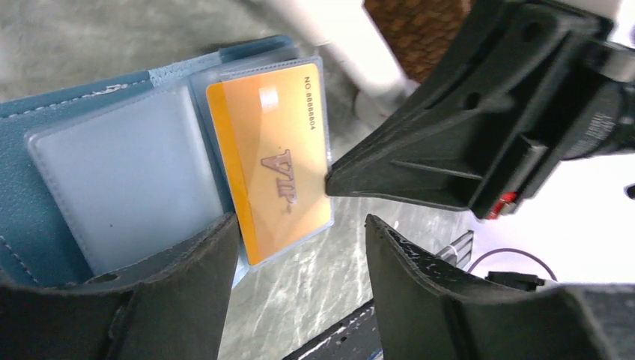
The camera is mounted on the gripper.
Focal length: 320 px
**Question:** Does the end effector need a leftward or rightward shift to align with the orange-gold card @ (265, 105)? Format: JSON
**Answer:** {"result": "left"}

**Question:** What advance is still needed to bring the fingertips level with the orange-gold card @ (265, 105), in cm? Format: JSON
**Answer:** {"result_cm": 2.9}

